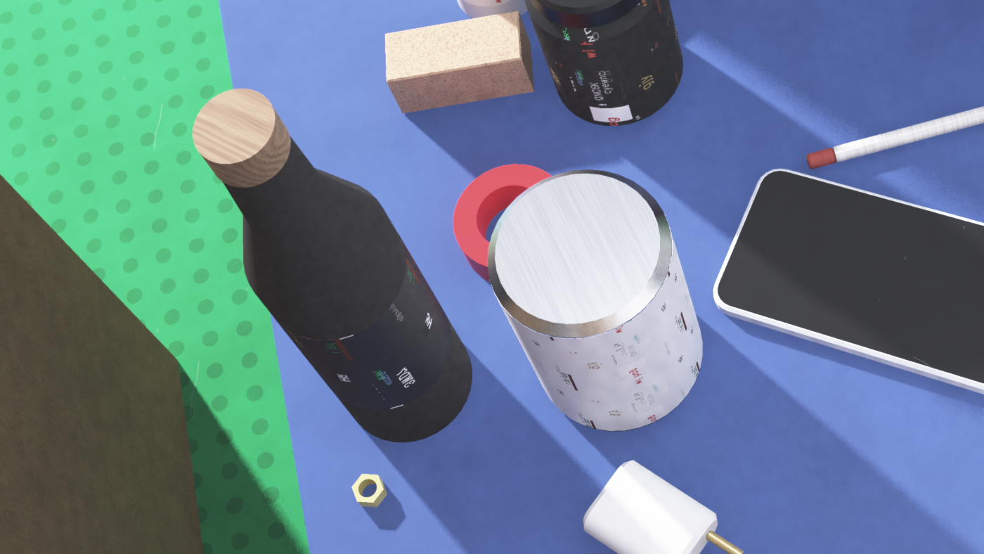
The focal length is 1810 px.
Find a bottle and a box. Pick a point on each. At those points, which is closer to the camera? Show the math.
Bottle: at (336, 275), depth ~ 68.1 cm
Box: at (459, 62), depth ~ 85.9 cm
Depths: 68.1 < 85.9
Closer: bottle
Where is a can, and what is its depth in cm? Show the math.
Position in the image: (597, 298)
Edges: (519, 342), (678, 259)
Size in pixels = sqrt((678 - 519)**2 + (342 - 259)**2) = 179 px
Physical size ~ 7.2 cm
Distance from the camera = focal length * physical size / size in pixels = 1810 * 7.2 / 179 = 72.8 cm
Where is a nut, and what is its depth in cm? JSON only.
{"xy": [364, 483], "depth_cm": 80.5}
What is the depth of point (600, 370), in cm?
72.8
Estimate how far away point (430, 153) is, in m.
0.88
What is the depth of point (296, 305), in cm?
69.0
